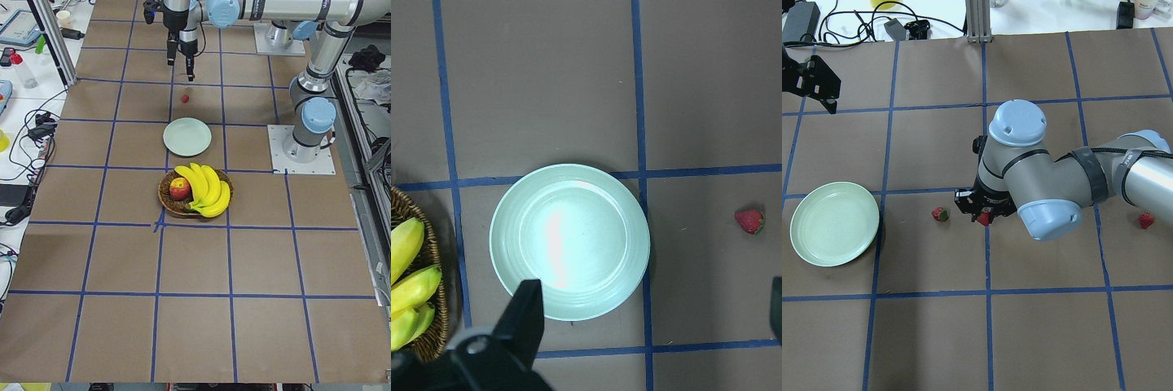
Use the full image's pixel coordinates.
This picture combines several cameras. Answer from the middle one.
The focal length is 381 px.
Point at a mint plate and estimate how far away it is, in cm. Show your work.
Pixel: (568, 240)
Opposite edges: (502, 199), (639, 283)
Apparent span = sqrt((639 - 502)^2 + (283 - 199)^2) = 161 px
True span: about 19.8 cm
Distance from the camera = focal length * true span / apparent span = 381 * 19.8 / 161 = 46.9 cm
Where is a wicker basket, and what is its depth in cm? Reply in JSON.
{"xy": [403, 202], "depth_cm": 45.5}
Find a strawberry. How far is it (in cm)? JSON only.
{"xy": [750, 220], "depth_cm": 46.9}
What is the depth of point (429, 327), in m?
0.489
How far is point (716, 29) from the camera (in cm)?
46.5
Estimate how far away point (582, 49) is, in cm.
46.6
